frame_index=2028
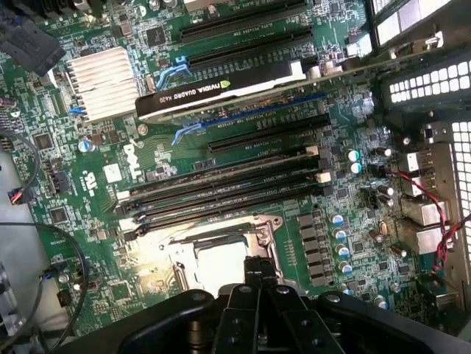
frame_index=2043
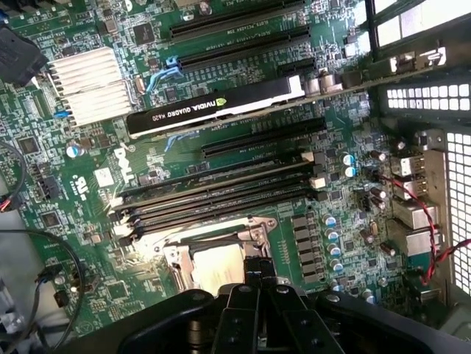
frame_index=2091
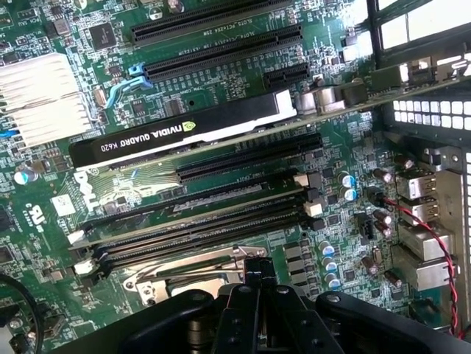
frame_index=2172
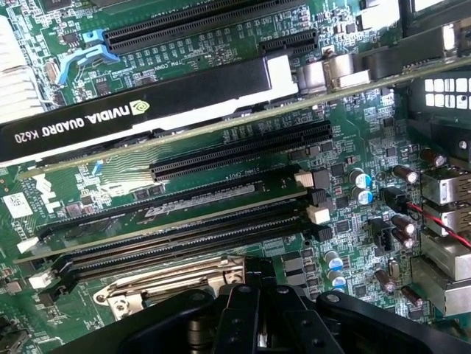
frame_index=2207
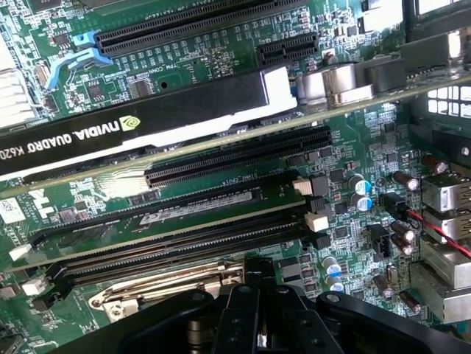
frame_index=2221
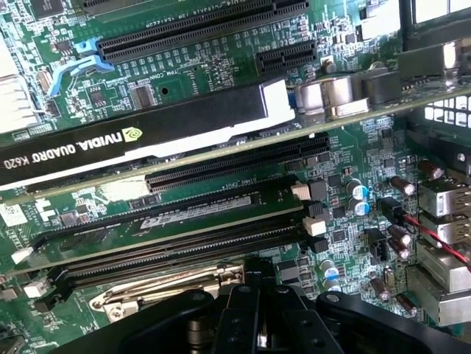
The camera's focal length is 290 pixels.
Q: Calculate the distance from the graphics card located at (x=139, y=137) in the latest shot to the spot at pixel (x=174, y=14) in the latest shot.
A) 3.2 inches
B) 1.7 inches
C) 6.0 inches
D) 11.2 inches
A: A
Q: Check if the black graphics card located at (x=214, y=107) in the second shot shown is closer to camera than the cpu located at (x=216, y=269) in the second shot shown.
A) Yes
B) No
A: A
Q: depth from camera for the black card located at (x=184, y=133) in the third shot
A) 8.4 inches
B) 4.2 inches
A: B
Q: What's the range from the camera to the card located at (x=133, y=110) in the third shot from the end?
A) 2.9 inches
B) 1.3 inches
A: A
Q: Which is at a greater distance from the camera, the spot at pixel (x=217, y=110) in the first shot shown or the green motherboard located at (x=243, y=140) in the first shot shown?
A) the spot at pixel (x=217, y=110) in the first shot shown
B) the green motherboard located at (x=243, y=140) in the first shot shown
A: B
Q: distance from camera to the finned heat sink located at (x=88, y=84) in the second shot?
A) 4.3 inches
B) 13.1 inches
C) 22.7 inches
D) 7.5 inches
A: D
